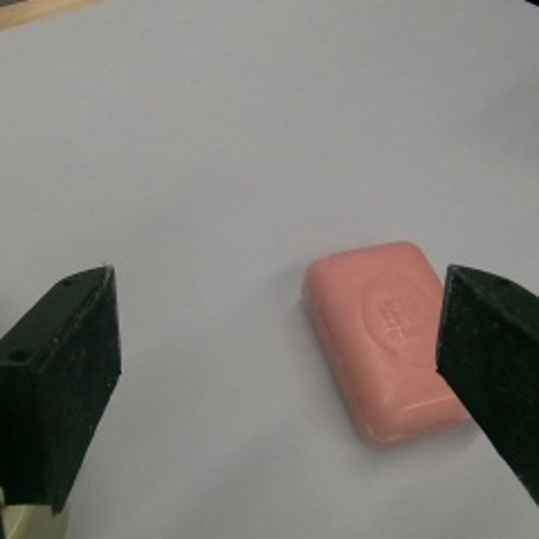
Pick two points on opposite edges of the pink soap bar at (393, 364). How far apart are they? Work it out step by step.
Physical span ≈ 7.4 cm
Edges: (359, 249), (414, 434)
Span in pixels = √((414 − 359)² + (434 − 249)²) = 193 px
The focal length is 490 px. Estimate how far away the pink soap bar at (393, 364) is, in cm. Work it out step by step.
Distance from the camera = focal length × physical span / span in pixels = 490 × 7.4 / 193 = 18.8 cm
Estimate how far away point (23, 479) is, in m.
0.070
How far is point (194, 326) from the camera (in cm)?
21.0
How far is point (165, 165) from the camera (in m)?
0.270
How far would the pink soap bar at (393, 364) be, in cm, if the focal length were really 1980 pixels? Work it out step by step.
Distance from the camera = focal length × physical span / span in pixels = 1980 × 7.4 / 193 = 75.9 cm
